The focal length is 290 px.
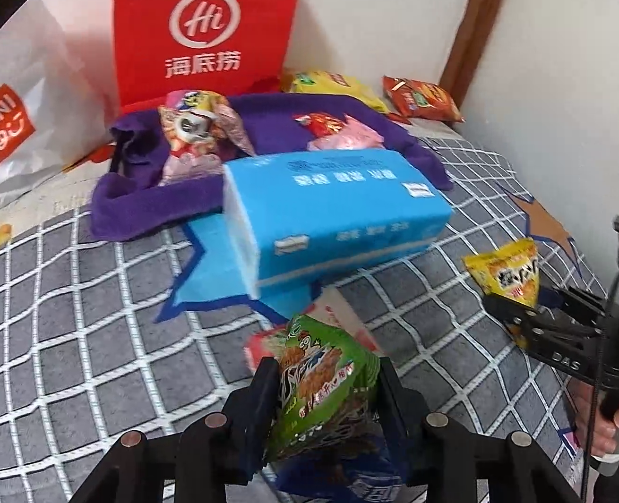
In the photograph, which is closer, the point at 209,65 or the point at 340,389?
the point at 340,389

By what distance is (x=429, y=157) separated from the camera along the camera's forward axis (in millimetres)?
298

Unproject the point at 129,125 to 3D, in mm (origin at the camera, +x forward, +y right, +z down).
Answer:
(272, -211, -156)

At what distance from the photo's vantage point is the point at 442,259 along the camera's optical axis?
0.244 meters

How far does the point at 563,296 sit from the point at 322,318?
0.226 meters

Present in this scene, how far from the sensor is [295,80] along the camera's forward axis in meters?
0.399

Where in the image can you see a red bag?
(202, 34)

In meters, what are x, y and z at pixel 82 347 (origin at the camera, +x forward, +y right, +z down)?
(0.141, -0.152, 0.056)

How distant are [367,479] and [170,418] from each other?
0.109 metres

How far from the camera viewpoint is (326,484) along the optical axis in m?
0.102

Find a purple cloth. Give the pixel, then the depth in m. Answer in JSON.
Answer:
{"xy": [151, 194], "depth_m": 0.191}

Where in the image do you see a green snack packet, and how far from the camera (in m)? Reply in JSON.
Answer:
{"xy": [319, 384], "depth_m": 0.087}

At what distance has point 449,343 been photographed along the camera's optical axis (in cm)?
18.4

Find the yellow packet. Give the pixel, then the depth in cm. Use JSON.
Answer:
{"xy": [512, 270], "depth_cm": 19.7}

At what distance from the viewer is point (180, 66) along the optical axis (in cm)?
28.9

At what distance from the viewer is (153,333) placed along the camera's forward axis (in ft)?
0.522

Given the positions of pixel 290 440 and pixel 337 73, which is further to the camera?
pixel 337 73

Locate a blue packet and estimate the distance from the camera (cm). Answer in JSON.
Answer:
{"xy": [353, 483], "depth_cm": 10.3}

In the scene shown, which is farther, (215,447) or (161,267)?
(161,267)

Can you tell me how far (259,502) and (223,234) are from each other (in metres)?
0.186

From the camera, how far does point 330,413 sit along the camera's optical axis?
0.078m

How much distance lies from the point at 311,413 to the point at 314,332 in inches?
1.32

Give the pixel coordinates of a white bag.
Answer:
(9,118)
